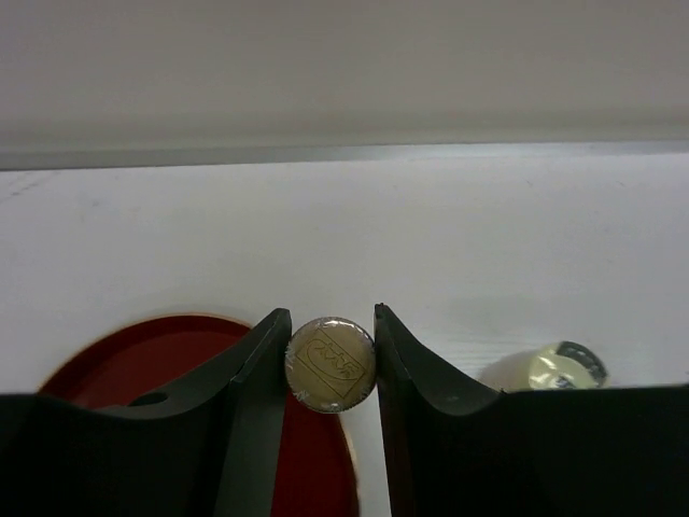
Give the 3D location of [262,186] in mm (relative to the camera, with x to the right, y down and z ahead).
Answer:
(-90, -80, 451)

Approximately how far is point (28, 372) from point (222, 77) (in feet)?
1.08

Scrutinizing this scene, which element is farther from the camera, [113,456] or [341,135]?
[341,135]

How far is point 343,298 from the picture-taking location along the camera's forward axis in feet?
1.29

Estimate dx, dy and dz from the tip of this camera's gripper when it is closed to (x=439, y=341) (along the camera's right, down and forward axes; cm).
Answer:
(8.7, 5.1, 22.3)

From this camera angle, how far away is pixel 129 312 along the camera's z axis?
40.5cm

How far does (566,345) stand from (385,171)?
25.6 centimetres

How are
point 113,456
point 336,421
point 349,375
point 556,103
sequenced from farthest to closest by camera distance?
point 556,103, point 336,421, point 349,375, point 113,456

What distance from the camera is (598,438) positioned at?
1.23 inches

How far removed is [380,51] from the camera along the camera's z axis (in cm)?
35.6

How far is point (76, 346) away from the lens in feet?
1.30

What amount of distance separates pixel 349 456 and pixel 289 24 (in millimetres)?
341

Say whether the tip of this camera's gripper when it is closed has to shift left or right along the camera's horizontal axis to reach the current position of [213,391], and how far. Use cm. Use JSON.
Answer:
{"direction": "left", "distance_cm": 2.0}

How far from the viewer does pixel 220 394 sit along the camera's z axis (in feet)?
0.25

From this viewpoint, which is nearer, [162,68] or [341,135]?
[162,68]

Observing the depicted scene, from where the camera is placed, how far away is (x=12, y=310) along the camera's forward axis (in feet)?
1.36

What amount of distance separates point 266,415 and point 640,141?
49.8 cm

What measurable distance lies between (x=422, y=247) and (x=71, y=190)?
0.39 meters

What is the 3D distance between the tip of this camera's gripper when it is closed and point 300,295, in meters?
0.25

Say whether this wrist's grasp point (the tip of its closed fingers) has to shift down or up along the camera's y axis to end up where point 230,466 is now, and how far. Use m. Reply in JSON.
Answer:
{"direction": "down", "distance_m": 0.017}

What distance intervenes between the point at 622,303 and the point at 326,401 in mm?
359

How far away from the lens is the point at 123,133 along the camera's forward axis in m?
0.48

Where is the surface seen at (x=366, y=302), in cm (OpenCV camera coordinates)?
(1.9, 3.7, 39.1)

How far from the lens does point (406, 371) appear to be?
0.09m

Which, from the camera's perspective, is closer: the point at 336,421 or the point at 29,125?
the point at 336,421

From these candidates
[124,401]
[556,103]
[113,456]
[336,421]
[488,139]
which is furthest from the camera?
[488,139]

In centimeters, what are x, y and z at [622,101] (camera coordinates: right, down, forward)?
(26.2, -15.2, 39.7)
